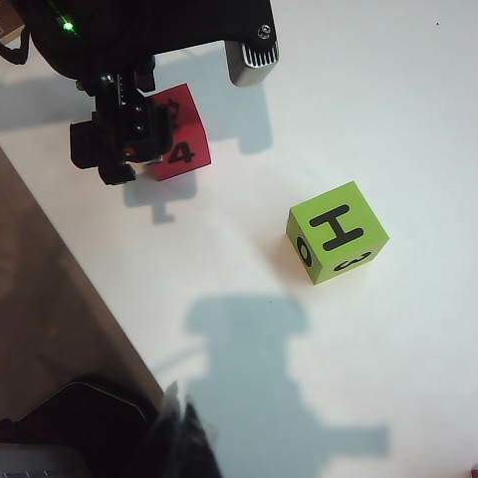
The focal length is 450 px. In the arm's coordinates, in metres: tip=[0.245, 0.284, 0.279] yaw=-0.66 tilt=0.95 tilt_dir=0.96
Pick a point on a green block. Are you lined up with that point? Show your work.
Green block: at (336, 234)
Spot straight below the gripper: (236, 425)
Error right in the image ≈ 0.071 m
Error up in the image ≈ 0.124 m
Image right, in the arm's axes = (cos(yaw), sin(yaw)) = (cos(-0.66), sin(-0.66)) = (0.790, -0.613)
Image up, in the arm's axes = (-sin(yaw), cos(yaw)) = (0.613, 0.790)
Move = error right × image right + error up × image up = 0.071 × (0.790, -0.613) + 0.124 × (0.613, 0.790) = (0.132, 0.054) m
Goal = tip + move = (0.245, 0.284) + (0.132, 0.054) = (0.377, 0.338) m
Distance to move = √(0.132² + 0.054²) = 0.143 m
Lined up (within 0.02 m)? 0.143 ≥ 0.02, so no
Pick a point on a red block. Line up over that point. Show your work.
Red block: at (188, 154)
Spot straight below the gripper: (236, 425)
Error right in the image ≈ -0.040 m
Error up in the image ≈ 0.205 m
Image right, in the arm's axes = (cos(yaw), sin(yaw)) = (cos(-0.66), sin(-0.66)) = (0.790, -0.613)
Image up, in the arm's axes = (-sin(yaw), cos(yaw)) = (0.613, 0.790)
Move = error right × image right + error up × image up = -0.040 × (0.790, -0.613) + 0.205 × (0.613, 0.790) = (0.094, 0.186) m
Goal = tip + move = (0.245, 0.284) + (0.094, 0.186) = (0.339, 0.470) m
Distance to move = √(0.094² + 0.186²) = 0.208 m
Already lined up (within 0.02 m)? 0.208 ≥ 0.02, so no
